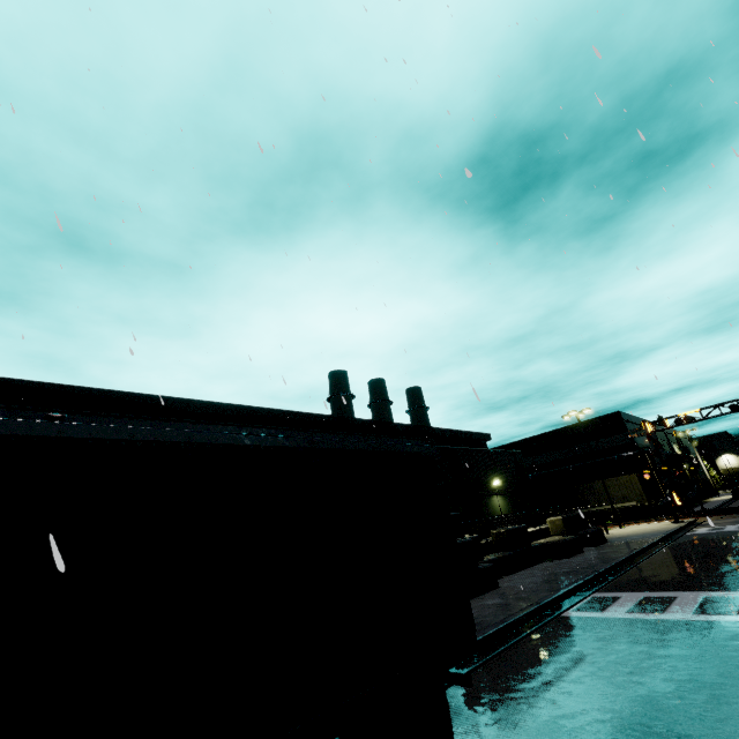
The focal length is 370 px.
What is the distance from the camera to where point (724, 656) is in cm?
632

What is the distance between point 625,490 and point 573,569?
26212 mm

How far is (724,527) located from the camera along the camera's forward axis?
2295 cm

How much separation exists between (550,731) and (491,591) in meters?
9.20

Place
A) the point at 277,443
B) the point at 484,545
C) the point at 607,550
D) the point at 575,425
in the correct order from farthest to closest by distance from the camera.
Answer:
the point at 575,425, the point at 607,550, the point at 484,545, the point at 277,443

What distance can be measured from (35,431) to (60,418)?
0.19 metres

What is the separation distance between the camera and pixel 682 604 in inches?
371

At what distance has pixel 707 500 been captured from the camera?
169ft

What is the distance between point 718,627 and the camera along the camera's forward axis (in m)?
7.59

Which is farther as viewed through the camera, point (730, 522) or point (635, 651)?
point (730, 522)

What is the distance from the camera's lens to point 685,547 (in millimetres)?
17750

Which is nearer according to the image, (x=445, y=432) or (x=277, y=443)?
(x=277, y=443)

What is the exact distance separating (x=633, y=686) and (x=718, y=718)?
1.28 m

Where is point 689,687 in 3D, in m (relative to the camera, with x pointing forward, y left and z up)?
(5.54, -4.80, -4.77)

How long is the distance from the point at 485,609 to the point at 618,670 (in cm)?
505

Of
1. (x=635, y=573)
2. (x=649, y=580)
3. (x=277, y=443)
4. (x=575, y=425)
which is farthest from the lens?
(x=575, y=425)

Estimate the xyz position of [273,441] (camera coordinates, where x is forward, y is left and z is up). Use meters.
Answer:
(4.22, 1.10, -0.82)

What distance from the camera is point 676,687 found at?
5594mm

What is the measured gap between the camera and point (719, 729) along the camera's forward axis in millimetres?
4508

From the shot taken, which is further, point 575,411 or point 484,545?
point 575,411

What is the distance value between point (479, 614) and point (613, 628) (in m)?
3.34

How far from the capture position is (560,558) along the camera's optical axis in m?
18.6

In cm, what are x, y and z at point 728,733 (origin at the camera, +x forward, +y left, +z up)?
(440, -427, -434)
